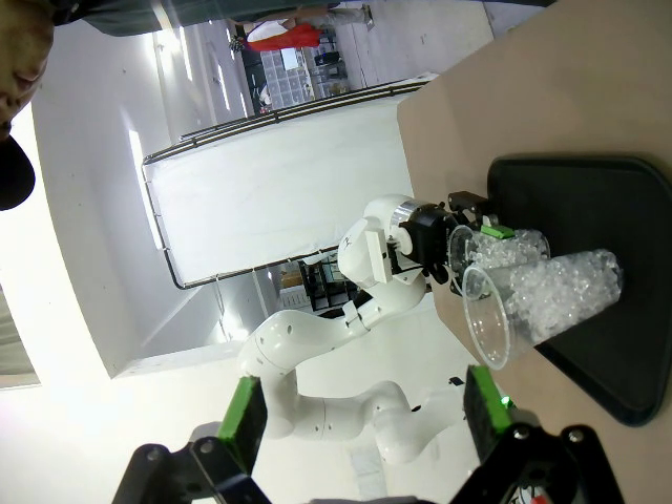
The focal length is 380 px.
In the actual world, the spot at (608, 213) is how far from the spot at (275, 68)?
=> Looks like 7.17m.
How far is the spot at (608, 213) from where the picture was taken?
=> Its depth is about 0.29m.
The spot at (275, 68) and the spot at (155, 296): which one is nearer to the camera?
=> The spot at (155, 296), I think.
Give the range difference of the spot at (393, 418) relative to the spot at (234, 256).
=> My estimate is -1.57m.
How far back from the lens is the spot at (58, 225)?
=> 1.81m, roughly.
